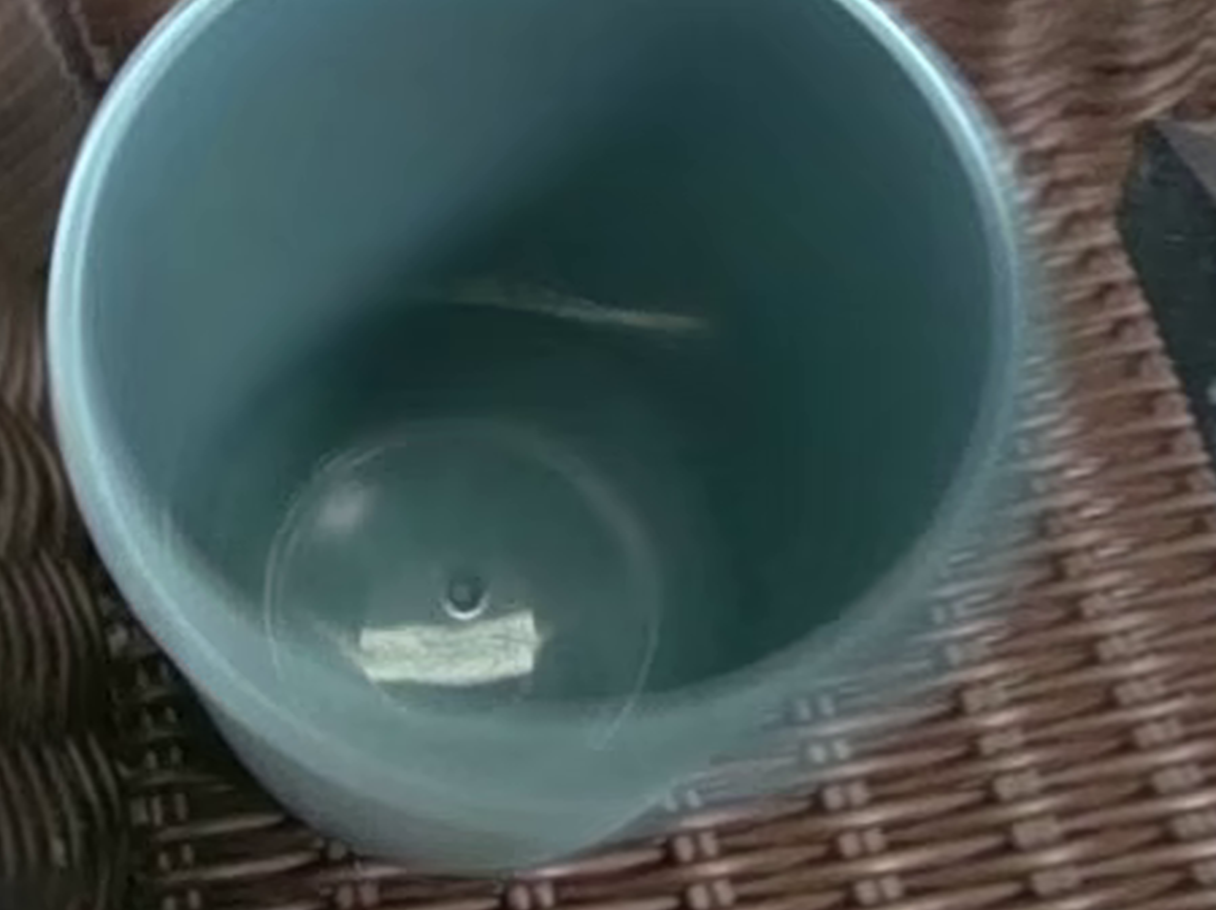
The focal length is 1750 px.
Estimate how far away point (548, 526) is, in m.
0.24
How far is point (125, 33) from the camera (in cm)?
22.7
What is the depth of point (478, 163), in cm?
18.7
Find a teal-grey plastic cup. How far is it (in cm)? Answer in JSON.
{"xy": [472, 407], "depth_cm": 24.2}
